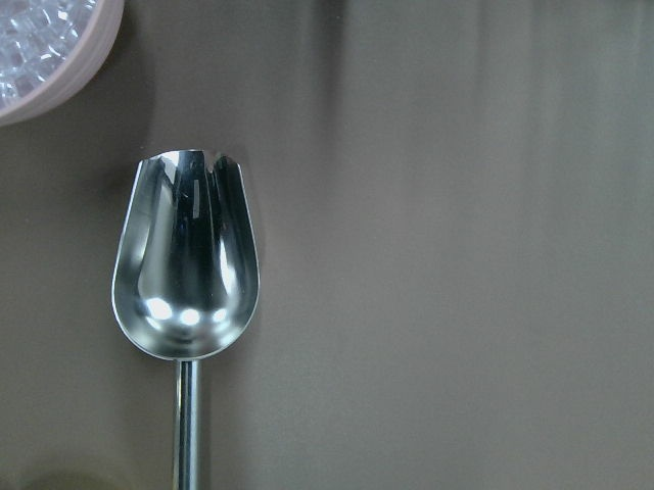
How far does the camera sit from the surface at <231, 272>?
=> The camera is 327 mm from the surface at <231, 272>.
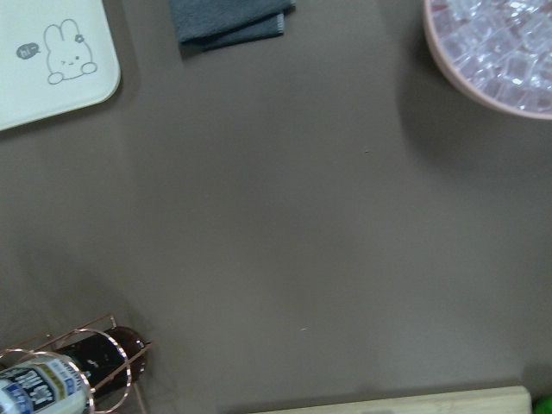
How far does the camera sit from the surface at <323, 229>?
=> The camera is 423 mm from the surface at <323, 229>.
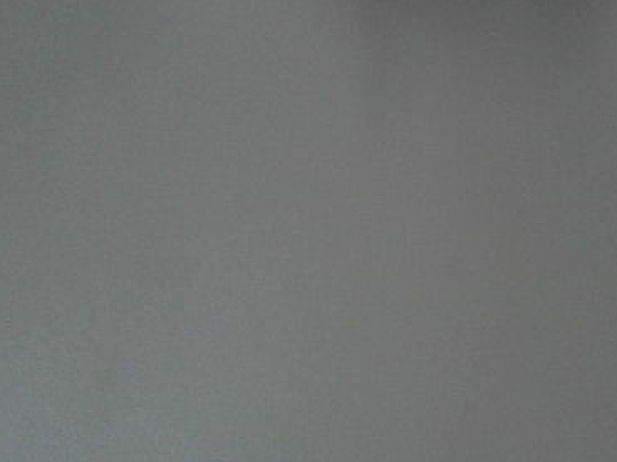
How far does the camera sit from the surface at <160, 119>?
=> The camera is 379 mm from the surface at <160, 119>.
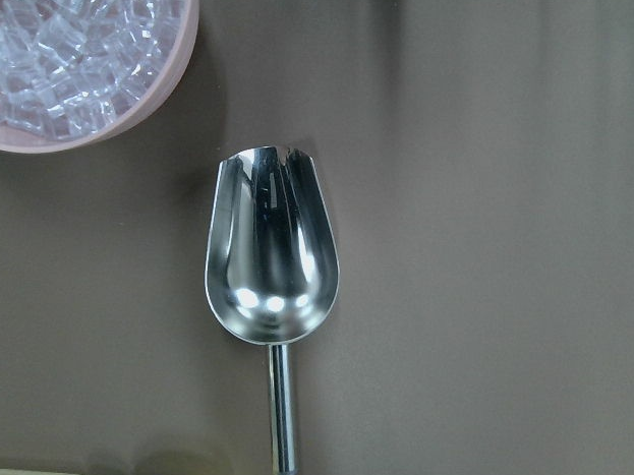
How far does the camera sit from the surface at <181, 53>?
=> The camera is 280 mm from the surface at <181, 53>.
